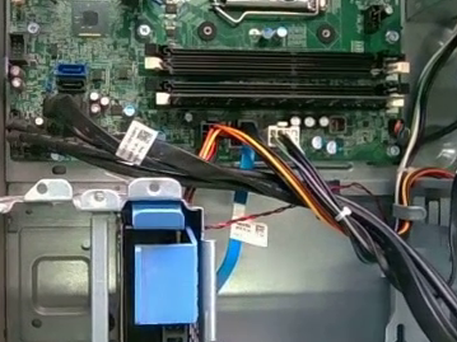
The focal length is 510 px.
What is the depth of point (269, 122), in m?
0.301
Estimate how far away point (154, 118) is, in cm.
30.3
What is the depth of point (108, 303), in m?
0.167
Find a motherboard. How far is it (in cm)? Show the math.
Location: (185, 0)
Edge pixels: (8, 17), (400, 17)
Apparent size = 400 - 8 = 392 px
True size ≈ 24.3 cm
Depth = focal length · true size / apparent size = 510 · 24.3 / 392 = 31.6 cm
